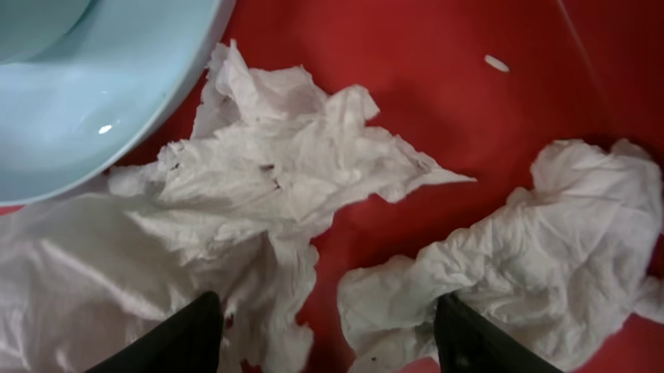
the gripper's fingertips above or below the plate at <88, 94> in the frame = below
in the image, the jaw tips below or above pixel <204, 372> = above
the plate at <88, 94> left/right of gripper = left
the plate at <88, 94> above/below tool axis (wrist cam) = up 53 mm
